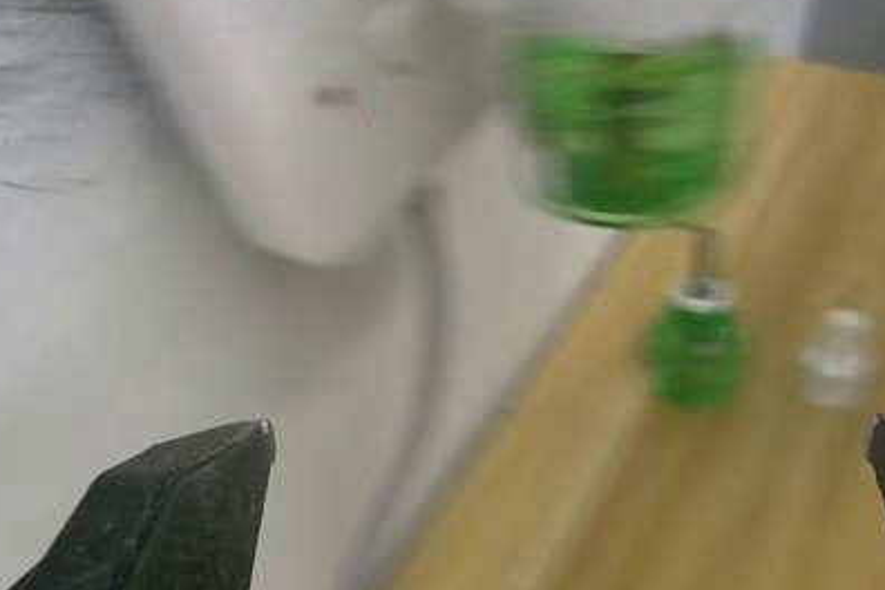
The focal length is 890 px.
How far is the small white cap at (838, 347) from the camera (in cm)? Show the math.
Physical size ≈ 4.4 cm
Edges: (838, 309), (838, 407)
Size in pixels = 407 - 309 = 98 px
Depth = focal length * physical size / size in pixels = 890 * 4.4 / 98 = 40.0 cm
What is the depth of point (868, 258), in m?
0.45
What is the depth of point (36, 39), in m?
0.16
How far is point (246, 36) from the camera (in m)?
0.15
